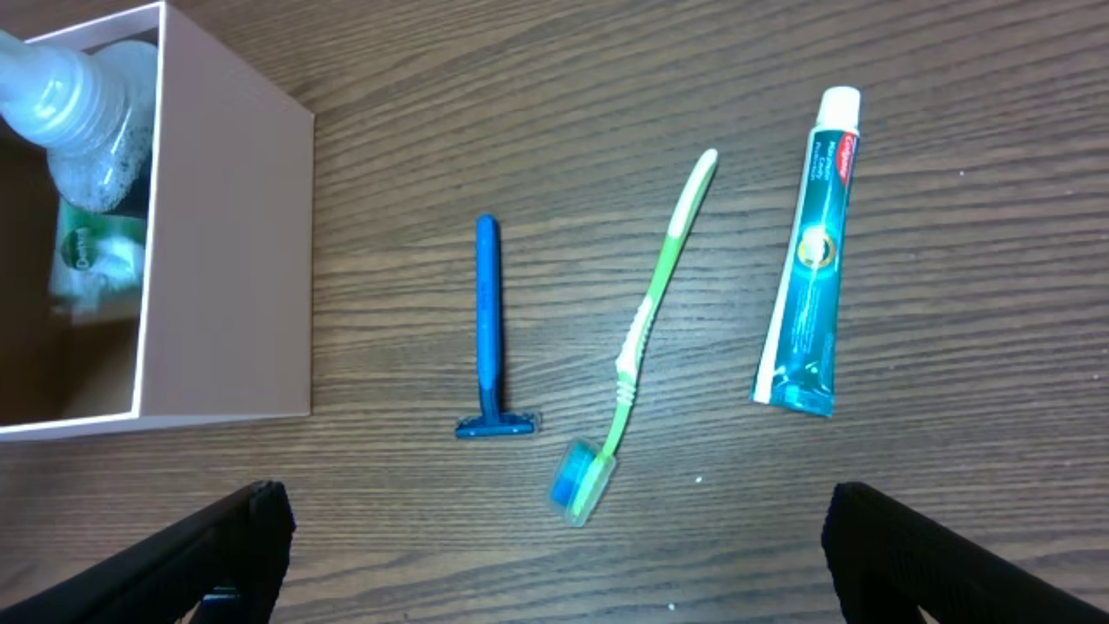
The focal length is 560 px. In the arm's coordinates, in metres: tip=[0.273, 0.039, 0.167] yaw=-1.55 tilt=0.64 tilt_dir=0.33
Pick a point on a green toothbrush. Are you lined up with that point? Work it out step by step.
Green toothbrush: at (586, 467)
Where the gripper would land if lowered straight down: (636, 449)
Gap right in the picture ≈ -0.021 m
Gap up in the picture ≈ -0.008 m
Picture right, in the arm's axes = (cos(yaw), sin(yaw)) = (cos(-1.55), sin(-1.55)) = (0.021, -1.000)
Picture up, in the arm's axes = (-sin(yaw), cos(yaw)) = (1.000, 0.021)
Move = gap right * picture right + gap up * picture up = -0.021 * (0.021, -1.000) + (-0.008) * (1.000, 0.021) = (-0.008, 0.021) m
New position = tip + move = (0.273, 0.039) + (-0.008, 0.021) = (0.265, 0.060) m
Distance to move = sqrt((-0.008)^2 + 0.021^2) = 0.022 m
Lined up (within 0.02 m)? 0.022 >= 0.02, so no
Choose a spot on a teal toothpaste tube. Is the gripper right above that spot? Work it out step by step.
Teal toothpaste tube: at (794, 375)
Where the gripper would land if lowered straight down: (636, 449)
Gap right in the picture ≈ 0.070 m
Gap up in the picture ≈ 0.034 m
Picture right, in the arm's axes = (cos(yaw), sin(yaw)) = (cos(-1.55), sin(-1.55)) = (0.021, -1.000)
Picture up, in the arm's axes = (-sin(yaw), cos(yaw)) = (1.000, 0.021)
Move = gap right * picture right + gap up * picture up = 0.070 * (0.021, -1.000) + 0.034 * (1.000, 0.021) = (0.035, -0.069) m
New position = tip + move = (0.273, 0.039) + (0.035, -0.069) = (0.308, -0.030) m
Distance to move = sqrt(0.035^2 + (-0.069)^2) = 0.077 m
Lined up (within 0.02 m)? 0.077 >= 0.02, so no
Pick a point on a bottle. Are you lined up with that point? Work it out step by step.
Bottle: at (75, 96)
Where the gripper would land if lowered straight down: (636, 449)
Gap right in the picture ≈ -0.209 m
Gap up in the picture ≈ 0.139 m
Picture right, in the arm's axes = (cos(yaw), sin(yaw)) = (cos(-1.55), sin(-1.55)) = (0.021, -1.000)
Picture up, in the arm's axes = (-sin(yaw), cos(yaw)) = (1.000, 0.021)
Move = gap right * picture right + gap up * picture up = -0.209 * (0.021, -1.000) + 0.139 * (1.000, 0.021) = (0.135, 0.212) m
New position = tip + move = (0.273, 0.039) + (0.135, 0.212) = (0.408, 0.251) m
Distance to move = sqrt(0.135^2 + 0.212^2) = 0.251 m
Lined up (within 0.02 m)? 0.251 >= 0.02, so no
